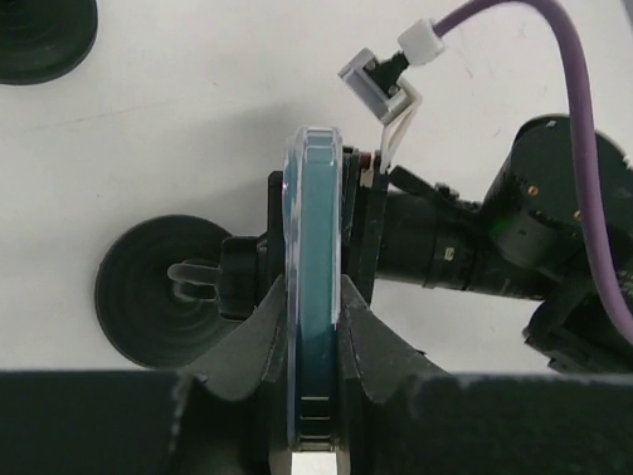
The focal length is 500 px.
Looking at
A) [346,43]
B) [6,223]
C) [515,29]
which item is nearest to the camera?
[6,223]

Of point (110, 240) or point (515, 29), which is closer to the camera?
point (110, 240)

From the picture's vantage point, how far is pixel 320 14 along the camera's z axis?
442 millimetres

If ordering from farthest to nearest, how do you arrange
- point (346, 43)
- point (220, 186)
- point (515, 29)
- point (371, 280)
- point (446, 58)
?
point (515, 29) > point (446, 58) > point (346, 43) > point (220, 186) > point (371, 280)

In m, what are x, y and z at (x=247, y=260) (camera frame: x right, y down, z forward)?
(-0.039, 0.013, 0.278)

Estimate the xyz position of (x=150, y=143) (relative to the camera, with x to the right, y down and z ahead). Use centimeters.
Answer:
(-12.5, -7.0, 36.9)

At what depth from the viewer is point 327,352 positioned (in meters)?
0.105

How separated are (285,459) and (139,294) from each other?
0.275 m

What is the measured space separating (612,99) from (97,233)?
586mm

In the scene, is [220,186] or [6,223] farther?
[220,186]

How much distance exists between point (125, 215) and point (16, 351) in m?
0.111

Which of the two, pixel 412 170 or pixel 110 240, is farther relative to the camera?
pixel 412 170

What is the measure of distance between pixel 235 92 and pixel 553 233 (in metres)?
0.275

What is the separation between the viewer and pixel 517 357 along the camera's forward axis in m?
0.472

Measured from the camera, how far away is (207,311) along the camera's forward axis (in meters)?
0.361

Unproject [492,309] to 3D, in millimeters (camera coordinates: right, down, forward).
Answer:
(168, 69, 469)

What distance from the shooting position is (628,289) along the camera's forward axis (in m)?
0.248

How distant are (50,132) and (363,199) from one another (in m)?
0.233

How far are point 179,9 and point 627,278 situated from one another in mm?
366

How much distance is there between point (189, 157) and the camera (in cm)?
37.9

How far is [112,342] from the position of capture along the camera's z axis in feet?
1.104

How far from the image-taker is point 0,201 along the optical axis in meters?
0.326

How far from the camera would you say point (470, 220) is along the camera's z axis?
0.920ft
